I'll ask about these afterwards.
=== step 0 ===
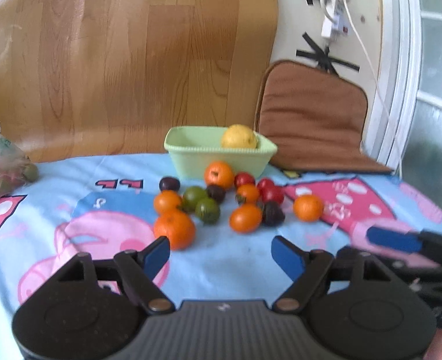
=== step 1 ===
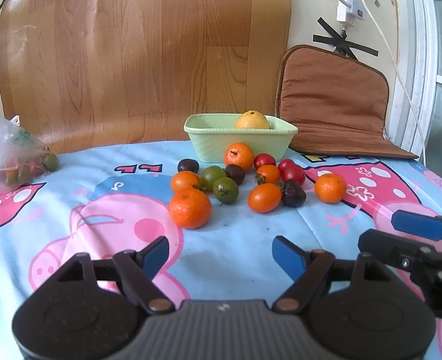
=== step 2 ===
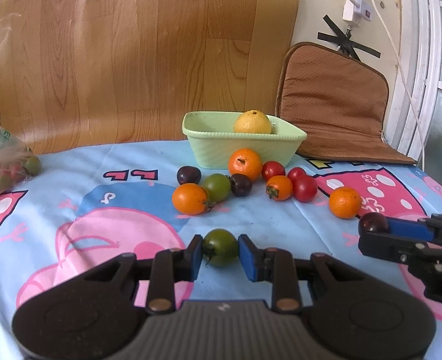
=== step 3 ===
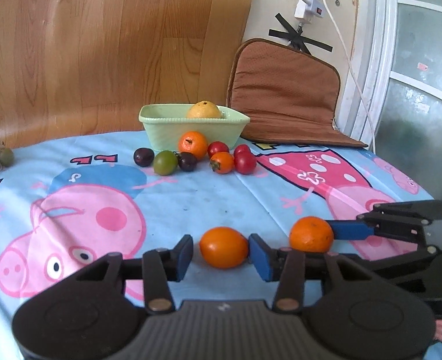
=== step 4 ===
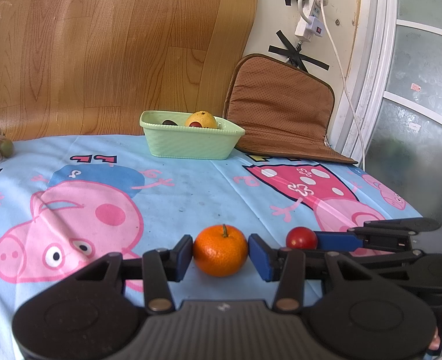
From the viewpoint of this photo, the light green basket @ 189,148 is 32.6 centimetres away.
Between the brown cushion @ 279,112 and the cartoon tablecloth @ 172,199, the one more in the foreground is the cartoon tablecloth.
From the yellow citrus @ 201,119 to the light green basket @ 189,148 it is 10.4 centimetres.
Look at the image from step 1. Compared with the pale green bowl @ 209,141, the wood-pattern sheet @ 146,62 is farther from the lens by 8.5 centimetres.
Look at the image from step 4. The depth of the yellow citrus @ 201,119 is 40.5 centimetres.
